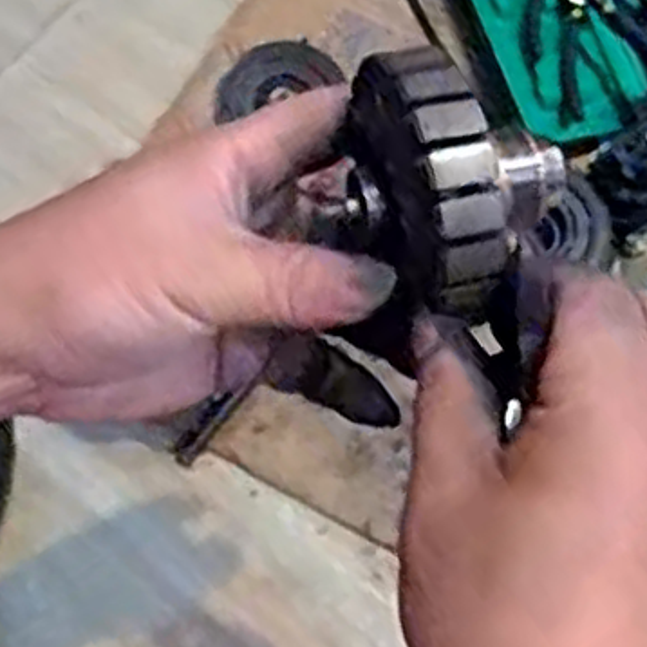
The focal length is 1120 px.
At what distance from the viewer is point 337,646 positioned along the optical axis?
2.503 feet

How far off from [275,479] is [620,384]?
0.60m

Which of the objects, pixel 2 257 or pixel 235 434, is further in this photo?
pixel 235 434

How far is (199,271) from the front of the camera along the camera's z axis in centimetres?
31.2

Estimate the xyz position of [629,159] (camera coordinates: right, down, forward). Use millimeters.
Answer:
(216, -115, 774)

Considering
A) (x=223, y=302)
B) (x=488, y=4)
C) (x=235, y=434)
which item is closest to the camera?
(x=223, y=302)

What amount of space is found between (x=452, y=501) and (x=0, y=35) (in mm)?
834

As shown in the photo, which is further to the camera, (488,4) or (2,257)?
(488,4)

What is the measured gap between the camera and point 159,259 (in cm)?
31.3

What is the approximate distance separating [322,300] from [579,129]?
58.8cm

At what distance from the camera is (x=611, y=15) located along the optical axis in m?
0.88

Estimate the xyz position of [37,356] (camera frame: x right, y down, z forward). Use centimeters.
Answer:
(-7.7, 0.9, 31.6)

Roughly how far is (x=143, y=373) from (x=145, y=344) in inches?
0.66

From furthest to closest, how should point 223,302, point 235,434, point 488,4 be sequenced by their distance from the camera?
point 488,4 > point 235,434 > point 223,302

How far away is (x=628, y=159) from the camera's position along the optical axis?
774 millimetres

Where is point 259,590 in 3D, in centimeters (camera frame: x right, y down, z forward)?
(-4.3, 18.3, 78.0)

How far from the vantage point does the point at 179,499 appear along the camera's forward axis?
817 millimetres

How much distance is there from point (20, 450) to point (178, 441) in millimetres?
108

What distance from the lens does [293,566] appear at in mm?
791

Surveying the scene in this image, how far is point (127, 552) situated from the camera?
81.4 cm

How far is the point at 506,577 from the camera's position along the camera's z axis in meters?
0.24

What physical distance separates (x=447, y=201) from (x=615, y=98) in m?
0.62
